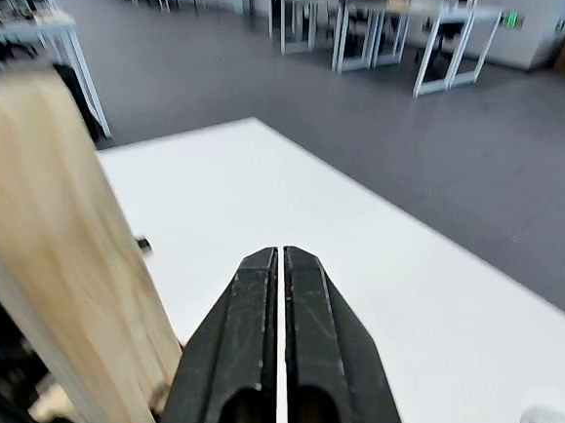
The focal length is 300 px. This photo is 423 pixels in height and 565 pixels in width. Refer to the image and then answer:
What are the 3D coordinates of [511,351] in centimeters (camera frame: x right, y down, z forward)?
(21.9, 13.3, 27.1)

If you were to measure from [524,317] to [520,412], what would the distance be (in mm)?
111

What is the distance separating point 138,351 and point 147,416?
0.025 metres

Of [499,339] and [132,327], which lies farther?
[499,339]

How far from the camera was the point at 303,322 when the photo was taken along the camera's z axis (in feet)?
0.201

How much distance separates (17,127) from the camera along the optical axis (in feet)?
0.228

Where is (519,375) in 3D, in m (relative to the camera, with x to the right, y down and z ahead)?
(0.212, 0.147, 0.251)

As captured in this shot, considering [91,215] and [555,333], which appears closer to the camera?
[91,215]

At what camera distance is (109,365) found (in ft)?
0.282

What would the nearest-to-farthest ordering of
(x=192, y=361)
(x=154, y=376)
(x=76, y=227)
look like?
1. (x=192, y=361)
2. (x=76, y=227)
3. (x=154, y=376)

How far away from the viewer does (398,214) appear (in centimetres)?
44.9

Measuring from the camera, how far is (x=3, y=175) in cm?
6.7

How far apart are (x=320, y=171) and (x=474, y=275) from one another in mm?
301

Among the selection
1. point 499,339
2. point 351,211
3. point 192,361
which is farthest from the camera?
point 351,211

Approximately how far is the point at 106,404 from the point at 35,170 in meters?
0.070

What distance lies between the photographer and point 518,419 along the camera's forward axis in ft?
0.728

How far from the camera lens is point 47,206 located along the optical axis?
7.5 centimetres

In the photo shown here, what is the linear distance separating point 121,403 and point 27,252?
55mm

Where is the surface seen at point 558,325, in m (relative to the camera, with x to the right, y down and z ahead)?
(0.286, 0.117, 0.295)

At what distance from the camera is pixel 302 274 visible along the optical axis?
7.4 cm

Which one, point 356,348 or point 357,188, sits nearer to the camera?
point 356,348

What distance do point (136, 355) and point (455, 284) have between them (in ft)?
1.150

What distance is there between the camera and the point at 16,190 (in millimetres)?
69
